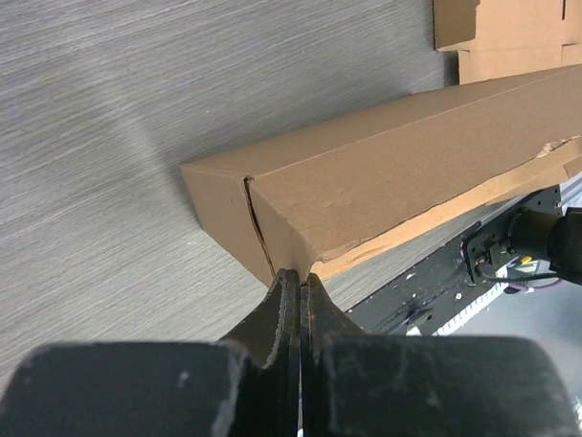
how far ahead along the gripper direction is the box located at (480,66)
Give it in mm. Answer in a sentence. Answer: Along the tool axis, the box located at (480,66) sits beyond the tool tip by 350 mm.
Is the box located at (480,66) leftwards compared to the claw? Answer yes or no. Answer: No.
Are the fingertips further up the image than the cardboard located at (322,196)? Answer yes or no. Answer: No.
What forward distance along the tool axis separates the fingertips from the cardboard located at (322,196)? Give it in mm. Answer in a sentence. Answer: The along-axis distance from the fingertips to the cardboard located at (322,196) works out to 22 mm.
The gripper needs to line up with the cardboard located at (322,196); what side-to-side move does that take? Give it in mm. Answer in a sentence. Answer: The side offset from the fingertips to the cardboard located at (322,196) works out to 9 mm to the right.
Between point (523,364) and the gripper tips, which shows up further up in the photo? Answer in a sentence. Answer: The gripper tips are further up in the photo.
